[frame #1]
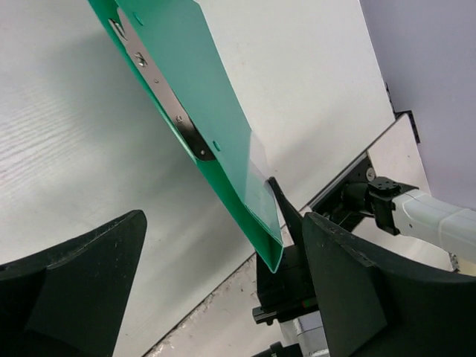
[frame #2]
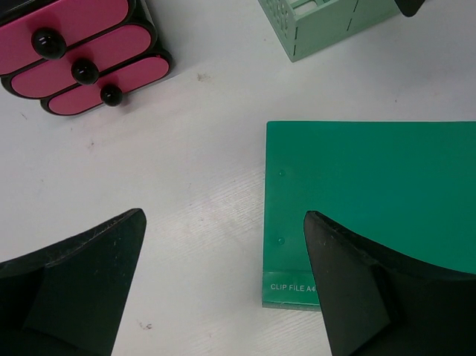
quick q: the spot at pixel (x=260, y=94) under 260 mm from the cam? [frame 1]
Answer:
No.
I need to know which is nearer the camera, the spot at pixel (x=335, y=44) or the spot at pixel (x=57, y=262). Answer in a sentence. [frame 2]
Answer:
Checking the spot at pixel (x=335, y=44) against the spot at pixel (x=57, y=262), the one with less depth is the spot at pixel (x=57, y=262).
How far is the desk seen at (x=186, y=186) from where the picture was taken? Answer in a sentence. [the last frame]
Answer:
The picture puts the desk seen at (x=186, y=186) at a depth of 406 mm.
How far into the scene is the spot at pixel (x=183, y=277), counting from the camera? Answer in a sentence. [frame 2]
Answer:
From where the picture was taken, the spot at pixel (x=183, y=277) is about 386 mm away.
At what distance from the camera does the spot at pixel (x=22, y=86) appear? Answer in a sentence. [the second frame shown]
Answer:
The spot at pixel (x=22, y=86) lies at roughly 345 mm from the camera.
